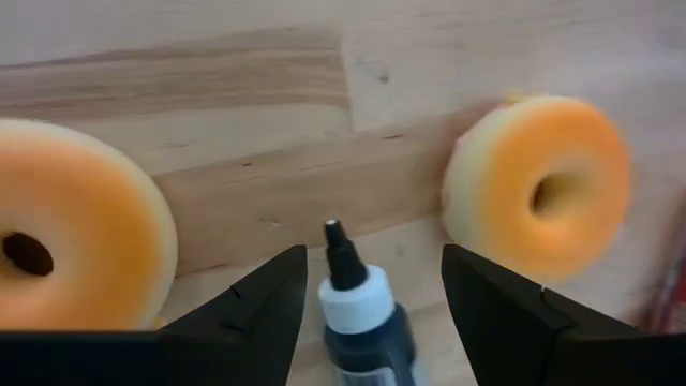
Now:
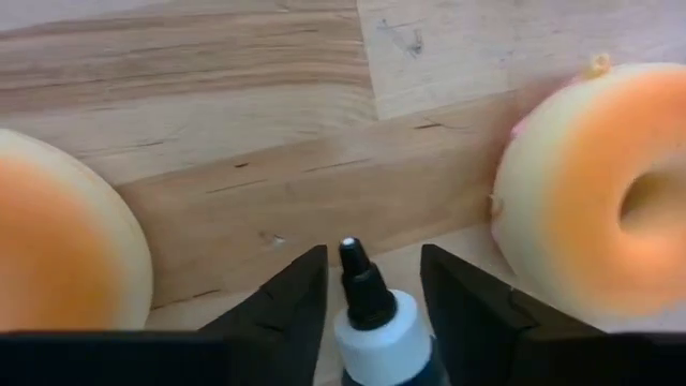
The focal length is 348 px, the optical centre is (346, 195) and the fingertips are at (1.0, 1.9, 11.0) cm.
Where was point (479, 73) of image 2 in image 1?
[430, 99]
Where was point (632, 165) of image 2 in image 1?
[539, 169]
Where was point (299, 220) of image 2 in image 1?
[292, 208]
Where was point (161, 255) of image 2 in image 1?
[184, 233]
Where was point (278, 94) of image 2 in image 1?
[278, 110]
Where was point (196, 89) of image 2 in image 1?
[217, 104]
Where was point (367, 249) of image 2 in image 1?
[346, 230]
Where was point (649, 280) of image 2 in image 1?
[553, 254]
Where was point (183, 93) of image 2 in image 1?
[206, 107]
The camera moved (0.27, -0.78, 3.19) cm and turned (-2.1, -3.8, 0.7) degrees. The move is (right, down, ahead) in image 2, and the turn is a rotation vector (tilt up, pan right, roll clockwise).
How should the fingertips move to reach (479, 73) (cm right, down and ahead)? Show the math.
Same point in image 1: (430, 99)
Lens distortion: small
Corrected for the turn = (430, 99) rotated by (2.1, 3.8, -0.7) degrees = (455, 82)
Parallax in x = 455 − 479 = -24 px
Pixels from centre = 455 − 346 = 109 px
Depth = (focal length × move right − pixels from centre × move ahead) / parallax = (348 × 0.27 − 109 × 3.19) / (-24) = (93.96 − 347.71) / (-24) = -253.75 / (-24) = 10.6 cm
Right of the camera = (x − centre x) × depth / focal length = (479 − 346) × 10.6 / 348 = 4.1 cm
Down from the camera = (y − centre y) × depth / focal length = (73 − 195) × 10.6 / 348 = -3.7 cm
Offset = (right, down, depth) − fingertips = (4.1, -3.7, 10.6) − (1.0, 1.9, 11.0) = (3.1, -5.6, -0.4) cm
Between the fingers? no
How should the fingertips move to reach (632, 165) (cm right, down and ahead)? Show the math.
Same point in image 1: (539, 169)
Lens distortion: small
Corrected for the turn = (539, 169) rotated by (2.1, 3.8, -0.7) degrees = (571, 152)
Parallax in x = 571 − 632 = -61 px
Pixels from centre = 571 − 346 = 225 px
Depth = (focal length × move right − pixels from centre × move ahead) / parallax = (348 × 0.27 − 225 × 3.19) / (-61) = (93.96 − 717.75) / (-61) = -623.79 / (-61) = 10.2 cm
Right of the camera = (x − centre x) × depth / focal length = (632 − 346) × 10.2 / 348 = 8.4 cm
Down from the camera = (y − centre y) × depth / focal length = (165 − 195) × 10.2 / 348 = -0.9 cm
Offset = (right, down, depth) − fingertips = (8.4, -0.9, 10.2) − (1.0, 1.9, 11.0) = (7.4, -2.8, -0.8) cm
Between the fingers? no
